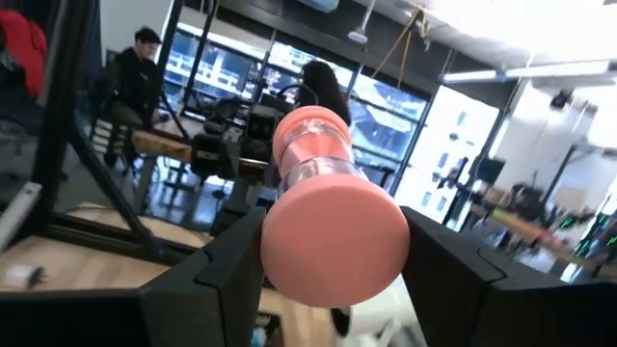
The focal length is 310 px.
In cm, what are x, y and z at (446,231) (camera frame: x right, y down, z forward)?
(3.8, 1.7, 8.5)

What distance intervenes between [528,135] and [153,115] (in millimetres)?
4602

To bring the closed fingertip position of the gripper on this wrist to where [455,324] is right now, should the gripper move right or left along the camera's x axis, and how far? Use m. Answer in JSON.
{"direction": "right", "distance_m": 0.023}

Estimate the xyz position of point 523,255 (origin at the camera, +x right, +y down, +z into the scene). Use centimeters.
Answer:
(212.7, 83.5, 304.5)

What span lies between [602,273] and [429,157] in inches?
92.01

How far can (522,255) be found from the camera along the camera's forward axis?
3.062m

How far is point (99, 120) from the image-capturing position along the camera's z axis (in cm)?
162.4

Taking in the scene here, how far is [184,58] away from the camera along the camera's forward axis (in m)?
3.343

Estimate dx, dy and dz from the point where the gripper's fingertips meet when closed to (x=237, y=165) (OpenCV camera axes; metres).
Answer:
(-0.106, -0.026, 0.327)

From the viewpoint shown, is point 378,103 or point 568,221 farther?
point 378,103

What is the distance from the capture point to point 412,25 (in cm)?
405.2

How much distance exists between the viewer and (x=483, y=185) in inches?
146.51

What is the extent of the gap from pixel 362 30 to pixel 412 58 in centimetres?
83.2

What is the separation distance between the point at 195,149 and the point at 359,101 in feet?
13.233

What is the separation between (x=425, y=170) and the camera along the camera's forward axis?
179.63 inches

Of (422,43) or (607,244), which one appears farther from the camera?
(422,43)

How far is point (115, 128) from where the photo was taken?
5.350ft

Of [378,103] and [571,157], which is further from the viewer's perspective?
[378,103]

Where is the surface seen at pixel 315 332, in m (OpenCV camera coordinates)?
(0.018, 0.321, 0.623)

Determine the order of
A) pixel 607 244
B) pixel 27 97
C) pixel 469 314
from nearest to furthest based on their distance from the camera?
pixel 469 314 → pixel 27 97 → pixel 607 244

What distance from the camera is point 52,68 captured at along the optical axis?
544mm

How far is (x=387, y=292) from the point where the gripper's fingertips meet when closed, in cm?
52.0

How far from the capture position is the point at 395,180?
4572 mm

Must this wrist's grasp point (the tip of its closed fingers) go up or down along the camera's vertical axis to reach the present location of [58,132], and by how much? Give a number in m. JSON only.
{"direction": "up", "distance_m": 0.088}

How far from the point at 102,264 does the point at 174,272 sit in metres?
0.664

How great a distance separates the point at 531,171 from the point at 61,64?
4945 mm

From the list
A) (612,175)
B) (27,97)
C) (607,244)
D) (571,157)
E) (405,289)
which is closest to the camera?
(405,289)
